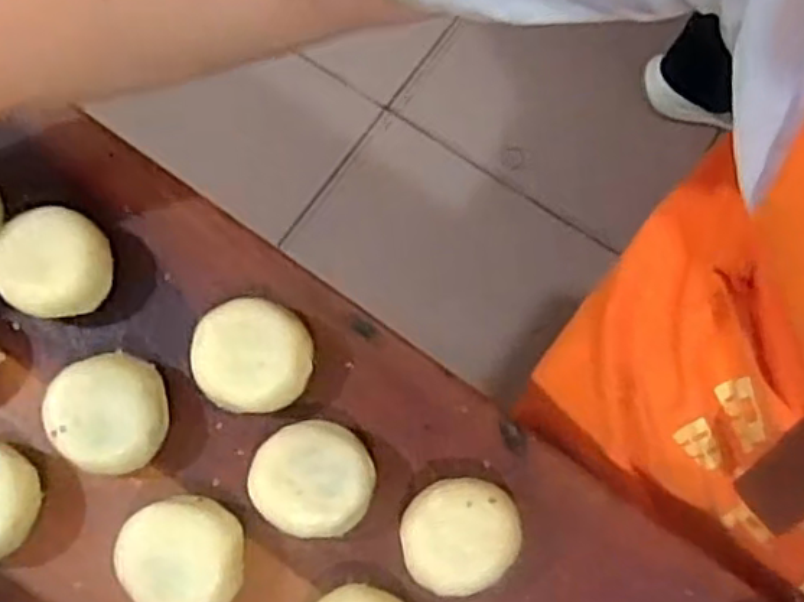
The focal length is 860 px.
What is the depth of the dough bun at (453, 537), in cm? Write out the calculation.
Opposite edges: (399, 536), (522, 536)
Actual size ≈ 5.8 cm
Apparent size = 522 − 399 = 123 px
Depth = focal length × actual size ÷ apparent size = 860 × 5.8 ÷ 123 = 40.6 cm
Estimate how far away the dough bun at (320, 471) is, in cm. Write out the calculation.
Opposite edges: (247, 479), (377, 479)
Actual size ≈ 6.2 cm
Apparent size = 377 − 247 = 130 px
Depth = focal length × actual size ÷ apparent size = 860 × 6.2 ÷ 130 = 41.0 cm
